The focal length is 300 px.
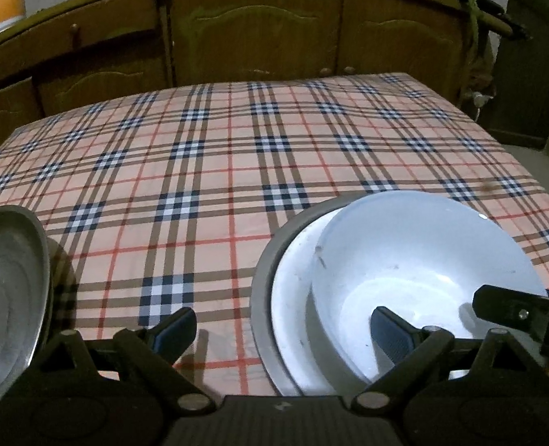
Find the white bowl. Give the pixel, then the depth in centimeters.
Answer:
(420, 265), 16.1 centimeters

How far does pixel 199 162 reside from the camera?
31.8 centimetres

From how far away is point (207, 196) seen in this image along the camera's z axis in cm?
27.8

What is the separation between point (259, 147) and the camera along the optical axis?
34.3 cm

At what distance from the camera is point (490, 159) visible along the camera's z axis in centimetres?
35.1

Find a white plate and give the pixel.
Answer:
(290, 289)

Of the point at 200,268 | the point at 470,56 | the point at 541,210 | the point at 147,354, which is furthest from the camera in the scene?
the point at 470,56

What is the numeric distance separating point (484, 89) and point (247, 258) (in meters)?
1.079

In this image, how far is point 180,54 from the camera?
589mm

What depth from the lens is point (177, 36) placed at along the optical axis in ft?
1.833

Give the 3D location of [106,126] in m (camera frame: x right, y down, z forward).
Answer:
(-0.259, -0.152, 0.400)

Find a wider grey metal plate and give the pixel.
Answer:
(261, 265)

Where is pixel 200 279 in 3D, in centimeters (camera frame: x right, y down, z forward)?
(-5.3, 4.0, 21.0)

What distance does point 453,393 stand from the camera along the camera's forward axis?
5.2cm

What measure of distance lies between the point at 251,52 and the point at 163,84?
0.219 metres

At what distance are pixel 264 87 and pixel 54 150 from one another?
355mm

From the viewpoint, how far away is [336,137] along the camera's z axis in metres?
0.370

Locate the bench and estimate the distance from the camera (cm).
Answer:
[220,159], 32.3 cm

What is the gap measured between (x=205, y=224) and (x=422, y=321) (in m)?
0.181

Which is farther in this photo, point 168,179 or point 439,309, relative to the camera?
point 168,179

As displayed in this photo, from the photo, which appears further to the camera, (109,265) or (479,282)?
(109,265)
